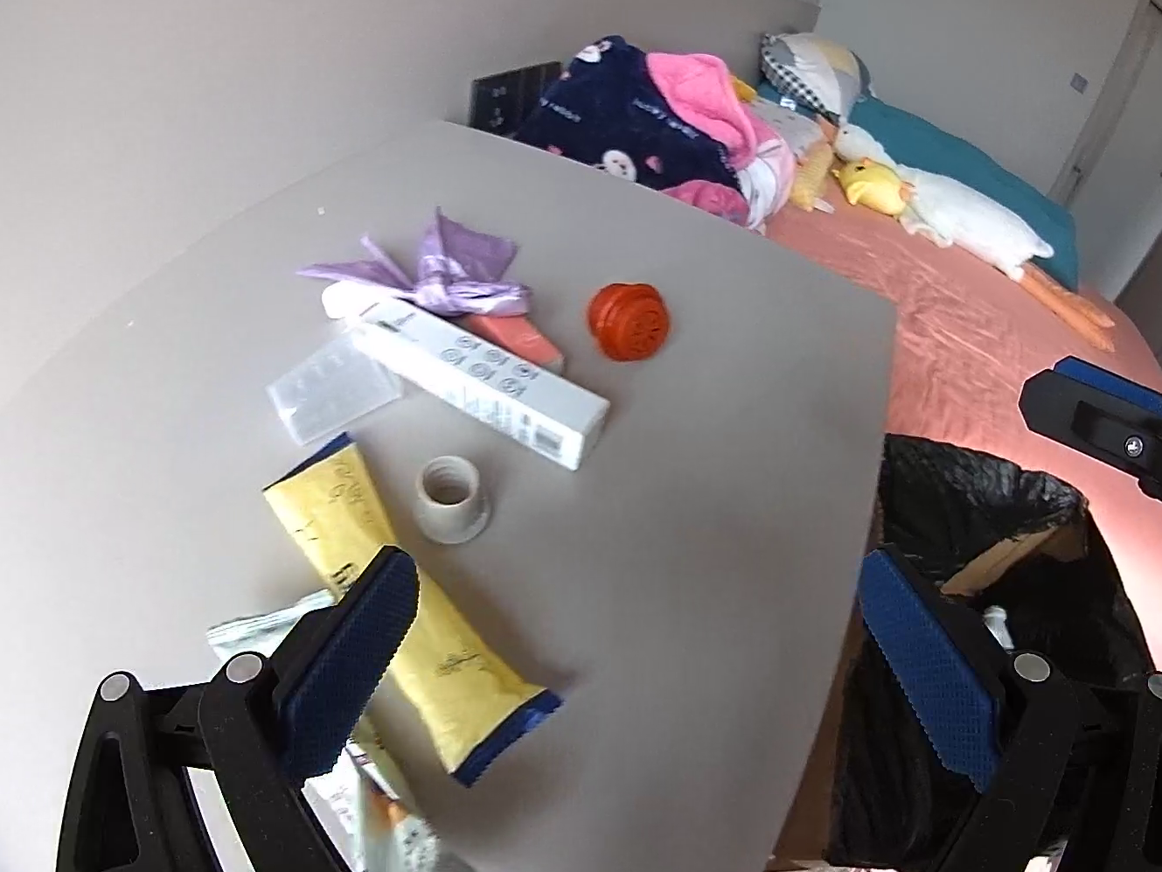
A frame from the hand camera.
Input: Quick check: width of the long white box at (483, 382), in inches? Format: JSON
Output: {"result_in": 1.4}
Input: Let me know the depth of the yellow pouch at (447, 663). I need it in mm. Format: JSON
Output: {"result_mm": 157}
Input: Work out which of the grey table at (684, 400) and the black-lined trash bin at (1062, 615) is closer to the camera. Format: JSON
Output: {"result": "grey table"}
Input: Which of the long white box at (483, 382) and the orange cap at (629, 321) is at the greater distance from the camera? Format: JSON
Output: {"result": "orange cap"}
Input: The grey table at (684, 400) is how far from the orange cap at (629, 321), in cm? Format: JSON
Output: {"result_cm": 5.3}
